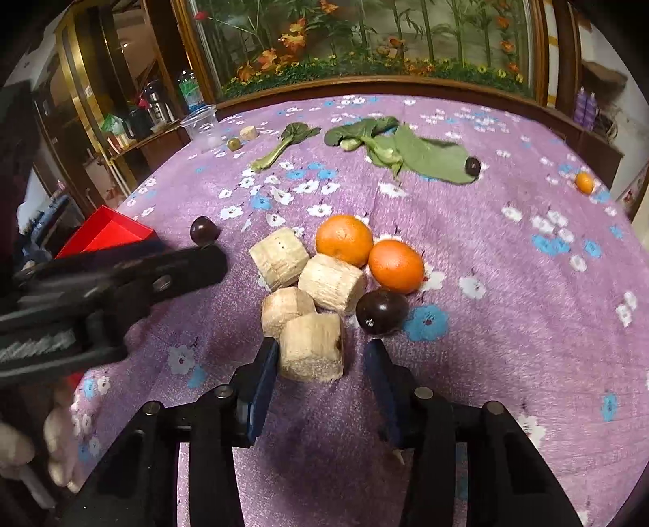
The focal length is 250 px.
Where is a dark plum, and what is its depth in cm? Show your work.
Position in the image: (382, 311)
Opposite edges: (374, 290), (391, 333)
Apparent span = √((391 − 374)² + (333 − 290)²) = 46 px
Physical span ≈ 2.3 cm
Depth = focal length × physical span / apparent span = 250 × 2.3 / 46 = 12.5 cm
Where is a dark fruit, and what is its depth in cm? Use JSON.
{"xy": [472, 165], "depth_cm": 20.7}
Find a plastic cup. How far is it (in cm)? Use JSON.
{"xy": [202, 125], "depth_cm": 36.7}
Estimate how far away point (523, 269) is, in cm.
13.7
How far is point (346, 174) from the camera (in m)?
0.237
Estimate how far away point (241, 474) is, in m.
0.094
